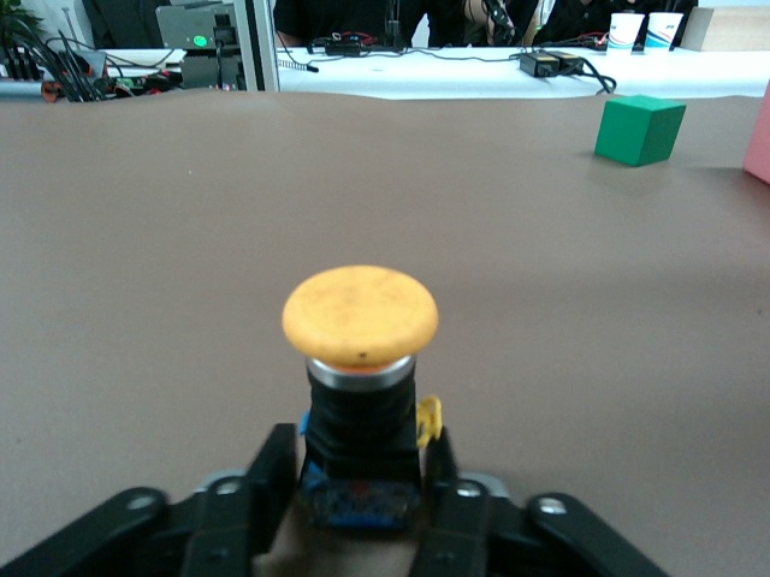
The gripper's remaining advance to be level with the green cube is 0.258 m.
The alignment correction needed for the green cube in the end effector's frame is 0.230 m to the right and 0.187 m up.
